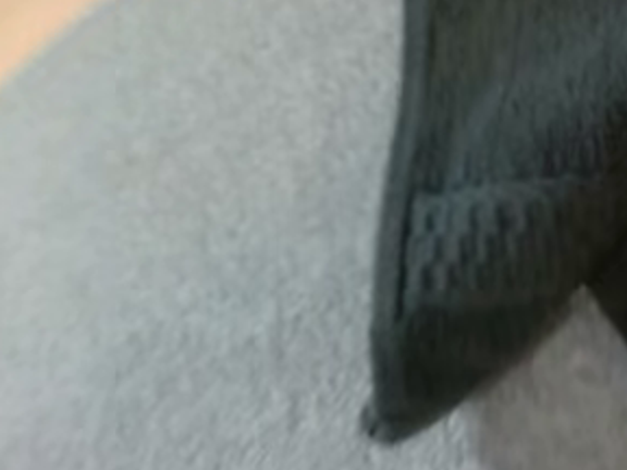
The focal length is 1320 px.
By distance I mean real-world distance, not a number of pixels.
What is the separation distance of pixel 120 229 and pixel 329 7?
0.08 m

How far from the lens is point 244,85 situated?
340 mm

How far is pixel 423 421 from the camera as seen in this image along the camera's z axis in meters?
0.28

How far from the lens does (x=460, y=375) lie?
0.28 metres

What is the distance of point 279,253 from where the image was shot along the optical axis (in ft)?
1.04

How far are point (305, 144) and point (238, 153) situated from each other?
0.85 inches

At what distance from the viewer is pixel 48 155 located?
0.38 m

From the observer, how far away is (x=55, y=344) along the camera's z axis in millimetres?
358

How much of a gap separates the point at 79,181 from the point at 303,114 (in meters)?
0.08

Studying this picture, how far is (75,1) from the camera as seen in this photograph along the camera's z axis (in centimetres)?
39.9

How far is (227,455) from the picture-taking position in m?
0.31

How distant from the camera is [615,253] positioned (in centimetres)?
26.7

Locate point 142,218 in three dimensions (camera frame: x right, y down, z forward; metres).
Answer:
(-0.045, -0.004, 0.350)

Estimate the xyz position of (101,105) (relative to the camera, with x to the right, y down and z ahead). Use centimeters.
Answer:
(-6.0, -3.7, 37.4)

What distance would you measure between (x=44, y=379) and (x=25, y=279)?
1.30 inches

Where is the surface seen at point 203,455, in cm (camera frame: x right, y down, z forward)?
(-2.6, 5.3, 31.4)
